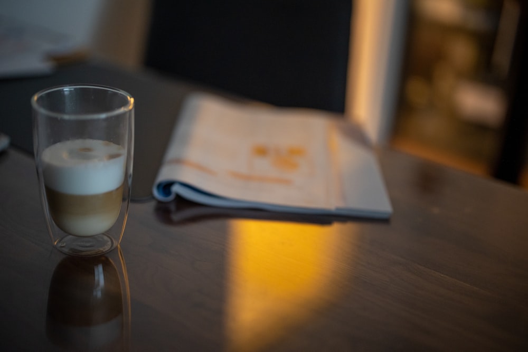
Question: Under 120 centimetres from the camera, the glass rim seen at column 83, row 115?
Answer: yes

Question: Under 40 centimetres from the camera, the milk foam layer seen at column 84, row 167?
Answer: no

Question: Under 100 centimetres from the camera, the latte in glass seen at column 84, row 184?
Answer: yes

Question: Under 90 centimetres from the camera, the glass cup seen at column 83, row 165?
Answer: yes

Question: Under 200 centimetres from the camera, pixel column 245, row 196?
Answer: yes

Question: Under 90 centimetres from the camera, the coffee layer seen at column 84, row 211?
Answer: yes

